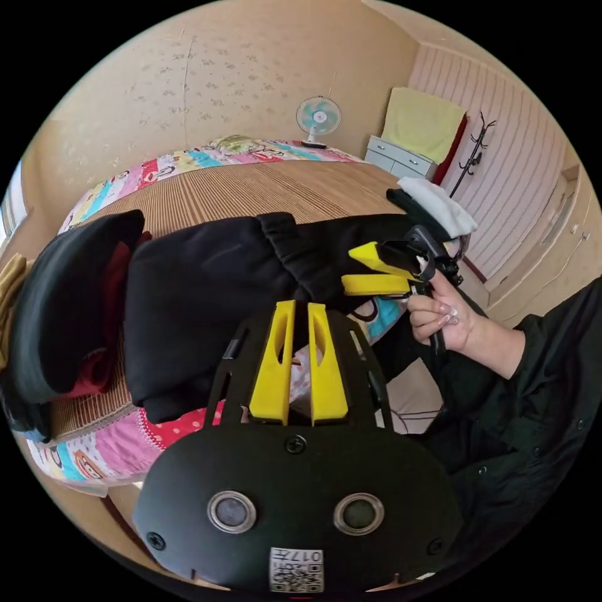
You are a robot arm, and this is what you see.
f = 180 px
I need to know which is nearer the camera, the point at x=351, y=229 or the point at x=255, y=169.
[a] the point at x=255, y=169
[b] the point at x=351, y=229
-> b
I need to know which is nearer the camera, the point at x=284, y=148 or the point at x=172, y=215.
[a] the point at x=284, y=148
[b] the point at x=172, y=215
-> b
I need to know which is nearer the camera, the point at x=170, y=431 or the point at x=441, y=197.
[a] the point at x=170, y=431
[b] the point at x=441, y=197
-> a
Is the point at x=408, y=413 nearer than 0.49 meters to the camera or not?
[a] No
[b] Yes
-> a
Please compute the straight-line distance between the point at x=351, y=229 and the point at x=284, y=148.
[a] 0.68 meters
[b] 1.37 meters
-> b
